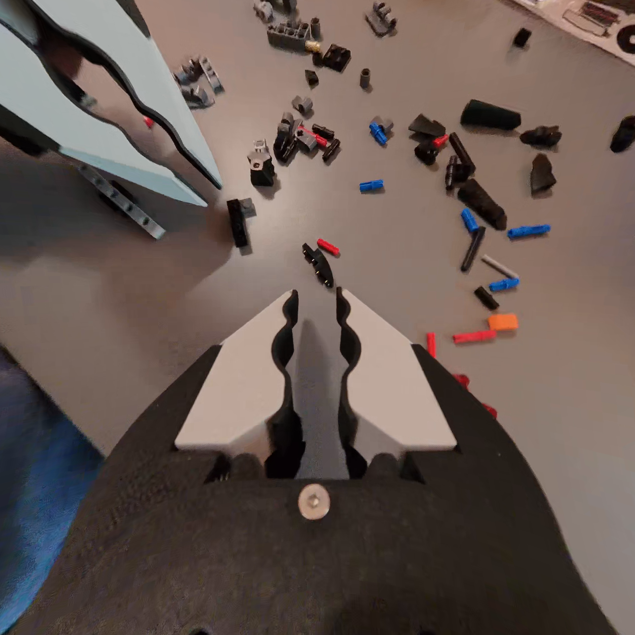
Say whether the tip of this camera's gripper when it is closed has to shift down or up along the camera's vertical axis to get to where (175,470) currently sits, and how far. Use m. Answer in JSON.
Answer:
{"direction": "down", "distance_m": 0.048}

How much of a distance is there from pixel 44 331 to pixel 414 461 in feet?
0.762

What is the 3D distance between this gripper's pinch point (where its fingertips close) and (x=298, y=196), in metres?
0.077

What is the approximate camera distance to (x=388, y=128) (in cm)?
18.4

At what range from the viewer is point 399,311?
0.550 feet

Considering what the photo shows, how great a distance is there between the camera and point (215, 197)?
187 mm

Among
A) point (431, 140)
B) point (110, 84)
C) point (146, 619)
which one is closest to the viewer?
point (146, 619)

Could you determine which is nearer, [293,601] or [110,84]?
[293,601]

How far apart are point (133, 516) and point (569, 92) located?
31.8 cm

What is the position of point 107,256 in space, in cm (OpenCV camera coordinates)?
(-14.4, -4.2, 18.2)

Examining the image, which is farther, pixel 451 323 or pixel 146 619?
pixel 451 323

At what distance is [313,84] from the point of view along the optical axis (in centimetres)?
19.8

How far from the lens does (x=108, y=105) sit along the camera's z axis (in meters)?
0.204

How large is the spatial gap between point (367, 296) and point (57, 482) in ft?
0.753

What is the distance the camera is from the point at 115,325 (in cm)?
17.4

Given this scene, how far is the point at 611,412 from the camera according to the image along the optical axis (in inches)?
5.96

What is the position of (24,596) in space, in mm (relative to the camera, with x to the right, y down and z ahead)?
(-172, 164, 156)

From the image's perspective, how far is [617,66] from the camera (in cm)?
18.8

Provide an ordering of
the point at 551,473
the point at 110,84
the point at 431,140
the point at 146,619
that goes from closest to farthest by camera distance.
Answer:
1. the point at 146,619
2. the point at 551,473
3. the point at 431,140
4. the point at 110,84

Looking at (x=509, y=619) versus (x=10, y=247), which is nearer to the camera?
(x=509, y=619)

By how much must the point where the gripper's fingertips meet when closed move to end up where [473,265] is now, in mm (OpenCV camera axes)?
(99, -18, 17)

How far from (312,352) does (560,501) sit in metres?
0.158

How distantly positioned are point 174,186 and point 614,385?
27.4 centimetres

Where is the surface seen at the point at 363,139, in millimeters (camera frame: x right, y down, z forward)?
(33, -127, 189)

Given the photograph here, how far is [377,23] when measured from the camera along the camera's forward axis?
0.201 metres

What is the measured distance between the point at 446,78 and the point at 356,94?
6.6 centimetres

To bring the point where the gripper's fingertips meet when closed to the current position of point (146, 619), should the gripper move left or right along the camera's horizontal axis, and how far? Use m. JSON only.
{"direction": "left", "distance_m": 0.024}
